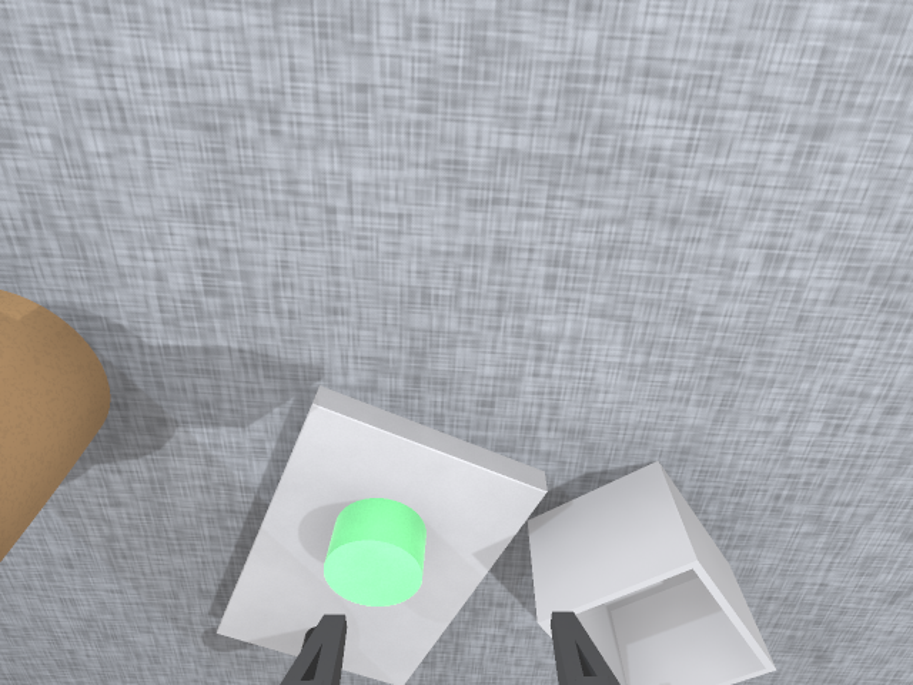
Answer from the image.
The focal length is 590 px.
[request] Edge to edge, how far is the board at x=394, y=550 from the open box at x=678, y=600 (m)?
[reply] Around 0.007 metres.
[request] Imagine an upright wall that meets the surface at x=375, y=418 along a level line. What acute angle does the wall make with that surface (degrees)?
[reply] Around 1°.
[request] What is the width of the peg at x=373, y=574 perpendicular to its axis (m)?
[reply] Around 0.038 metres.
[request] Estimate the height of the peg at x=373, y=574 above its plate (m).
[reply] Around 0.021 metres.
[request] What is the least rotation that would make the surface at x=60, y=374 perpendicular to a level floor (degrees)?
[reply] Around 4°.
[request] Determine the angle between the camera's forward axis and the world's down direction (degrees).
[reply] Around 30°.
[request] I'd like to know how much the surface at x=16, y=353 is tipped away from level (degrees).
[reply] Around 86°.
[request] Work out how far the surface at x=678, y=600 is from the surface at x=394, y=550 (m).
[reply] Around 0.136 metres.
